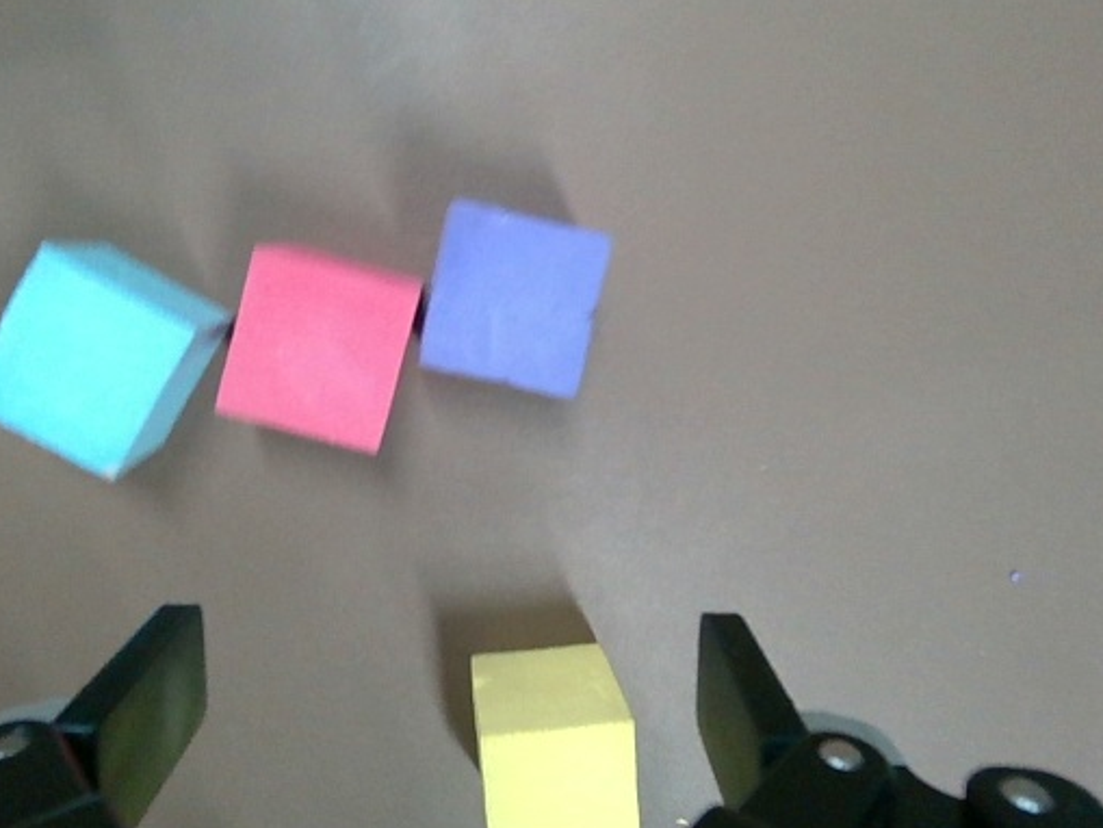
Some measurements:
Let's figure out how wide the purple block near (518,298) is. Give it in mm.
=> around 60 mm
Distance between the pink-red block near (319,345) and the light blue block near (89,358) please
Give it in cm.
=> around 7.9 cm
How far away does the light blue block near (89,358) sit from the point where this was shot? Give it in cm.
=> around 28.8 cm
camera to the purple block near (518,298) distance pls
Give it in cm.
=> around 29.9 cm
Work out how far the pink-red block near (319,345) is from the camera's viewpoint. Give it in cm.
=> around 29.3 cm
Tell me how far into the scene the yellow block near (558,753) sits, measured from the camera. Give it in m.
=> around 0.312 m
